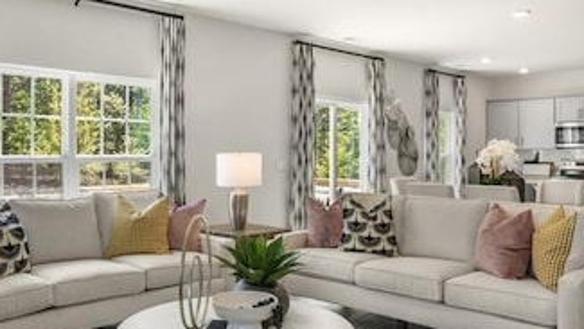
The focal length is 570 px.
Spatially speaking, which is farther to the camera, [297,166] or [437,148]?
[437,148]

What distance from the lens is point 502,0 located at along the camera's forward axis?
17.7 feet

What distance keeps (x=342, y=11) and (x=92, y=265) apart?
349cm

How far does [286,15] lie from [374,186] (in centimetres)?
297

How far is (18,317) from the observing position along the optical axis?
3.17m

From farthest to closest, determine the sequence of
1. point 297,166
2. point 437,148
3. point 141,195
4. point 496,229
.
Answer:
1. point 437,148
2. point 297,166
3. point 141,195
4. point 496,229

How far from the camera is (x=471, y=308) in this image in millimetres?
3546

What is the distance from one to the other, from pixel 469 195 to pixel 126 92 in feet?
12.4

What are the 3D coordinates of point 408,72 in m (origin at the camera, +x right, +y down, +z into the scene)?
(1.75, -1.39, 8.89)

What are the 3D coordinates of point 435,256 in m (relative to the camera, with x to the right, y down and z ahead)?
(1.05, 0.68, 4.30)

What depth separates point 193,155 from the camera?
18.3 feet

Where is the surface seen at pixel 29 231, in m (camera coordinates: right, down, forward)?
(-1.79, 0.45, 3.72)

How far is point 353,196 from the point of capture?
4.63 metres

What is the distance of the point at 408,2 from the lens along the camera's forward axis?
546 cm

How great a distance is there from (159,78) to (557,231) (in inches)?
140

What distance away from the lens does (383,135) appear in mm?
7934

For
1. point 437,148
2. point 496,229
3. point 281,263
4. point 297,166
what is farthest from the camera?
point 437,148

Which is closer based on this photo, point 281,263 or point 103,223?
point 281,263

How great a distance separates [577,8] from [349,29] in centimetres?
224

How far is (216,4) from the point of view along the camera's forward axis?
5309 mm

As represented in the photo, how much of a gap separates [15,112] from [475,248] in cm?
365

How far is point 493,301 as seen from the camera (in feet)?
11.3

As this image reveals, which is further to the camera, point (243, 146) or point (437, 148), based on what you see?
point (437, 148)
